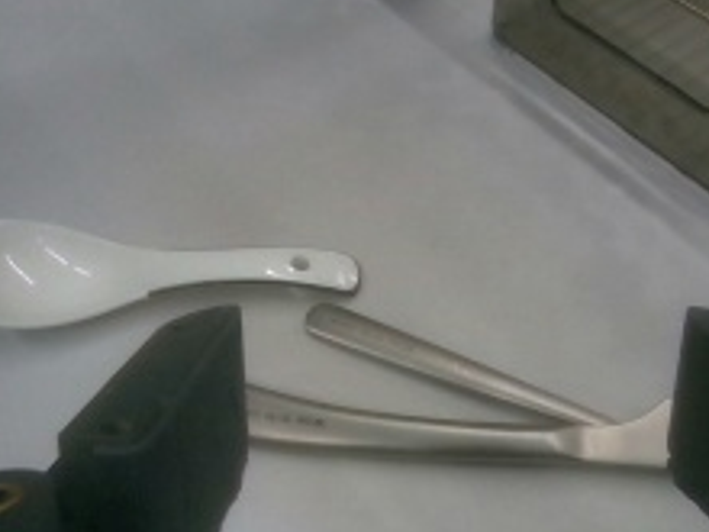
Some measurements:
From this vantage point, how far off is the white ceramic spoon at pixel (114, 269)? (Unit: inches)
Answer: 9.4 in
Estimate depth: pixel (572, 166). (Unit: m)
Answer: 0.267 m
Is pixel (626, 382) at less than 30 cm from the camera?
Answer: yes
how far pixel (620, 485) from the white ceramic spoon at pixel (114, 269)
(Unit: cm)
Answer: 17.4 cm
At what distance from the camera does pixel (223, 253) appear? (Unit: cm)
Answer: 23.6 cm
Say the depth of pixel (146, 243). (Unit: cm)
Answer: 25.8 cm
